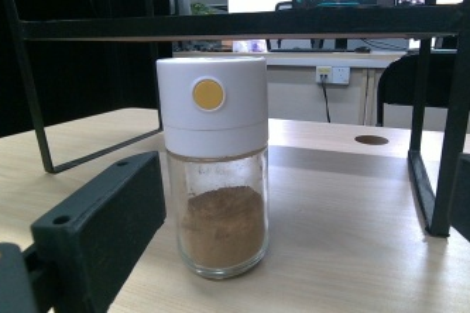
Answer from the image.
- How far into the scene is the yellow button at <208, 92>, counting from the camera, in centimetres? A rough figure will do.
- Close to 18 centimetres.
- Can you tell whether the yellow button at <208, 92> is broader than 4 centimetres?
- No
